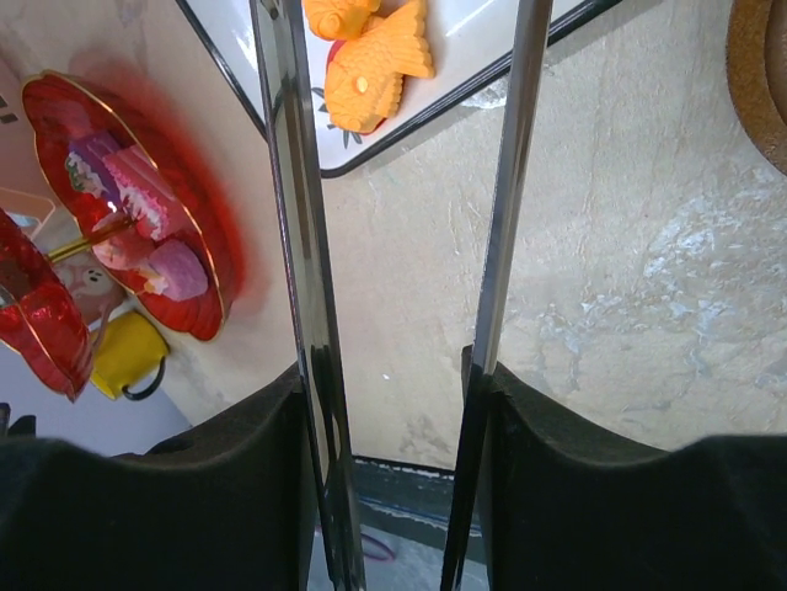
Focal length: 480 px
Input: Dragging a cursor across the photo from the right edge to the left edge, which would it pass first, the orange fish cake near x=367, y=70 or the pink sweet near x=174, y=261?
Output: the orange fish cake
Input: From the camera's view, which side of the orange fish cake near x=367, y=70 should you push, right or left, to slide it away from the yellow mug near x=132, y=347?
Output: left
